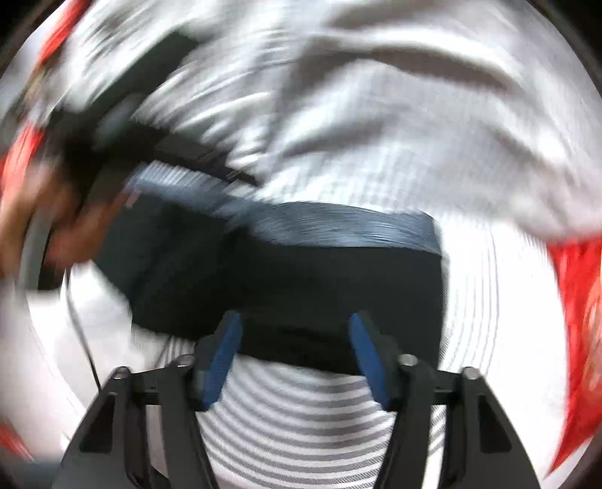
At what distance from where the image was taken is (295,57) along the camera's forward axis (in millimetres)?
186

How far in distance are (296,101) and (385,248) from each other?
0.19 meters

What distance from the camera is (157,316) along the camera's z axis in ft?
0.72

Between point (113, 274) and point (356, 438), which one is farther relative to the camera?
point (113, 274)

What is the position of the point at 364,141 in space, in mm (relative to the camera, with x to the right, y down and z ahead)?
(71, -123, 225)

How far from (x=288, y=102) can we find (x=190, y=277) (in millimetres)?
230

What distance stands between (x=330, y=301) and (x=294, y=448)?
0.15 metres

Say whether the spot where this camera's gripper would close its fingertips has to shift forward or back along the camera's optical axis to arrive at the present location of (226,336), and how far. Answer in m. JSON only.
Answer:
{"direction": "back", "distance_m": 0.033}

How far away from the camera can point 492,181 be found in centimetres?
19.2

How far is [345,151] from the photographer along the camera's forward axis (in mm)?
238

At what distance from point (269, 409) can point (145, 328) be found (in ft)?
0.54

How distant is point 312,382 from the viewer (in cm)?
19.0

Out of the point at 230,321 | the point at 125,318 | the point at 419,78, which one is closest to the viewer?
the point at 230,321

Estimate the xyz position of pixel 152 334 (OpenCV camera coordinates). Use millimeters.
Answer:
(-166, 91, 214)

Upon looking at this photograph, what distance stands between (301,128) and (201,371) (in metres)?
0.25

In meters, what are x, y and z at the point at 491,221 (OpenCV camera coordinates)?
(0.249, -0.042, 0.221)

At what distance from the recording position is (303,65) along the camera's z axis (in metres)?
0.19

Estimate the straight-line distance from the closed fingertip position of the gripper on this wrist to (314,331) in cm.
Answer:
8.2

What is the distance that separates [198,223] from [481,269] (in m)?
0.35

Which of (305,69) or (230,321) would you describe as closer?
(230,321)

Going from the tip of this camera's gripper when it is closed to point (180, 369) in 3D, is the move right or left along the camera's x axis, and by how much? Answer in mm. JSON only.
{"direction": "left", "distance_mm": 45}

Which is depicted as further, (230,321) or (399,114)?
(399,114)

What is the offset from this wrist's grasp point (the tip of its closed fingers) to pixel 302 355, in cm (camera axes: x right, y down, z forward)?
(0.2, 5.6, 7.0)

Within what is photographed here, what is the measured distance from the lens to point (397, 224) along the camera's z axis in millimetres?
239

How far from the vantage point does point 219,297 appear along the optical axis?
0.750 ft

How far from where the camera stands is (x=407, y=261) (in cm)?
22.0

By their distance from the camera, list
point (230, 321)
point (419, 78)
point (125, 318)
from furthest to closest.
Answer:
point (125, 318) → point (419, 78) → point (230, 321)
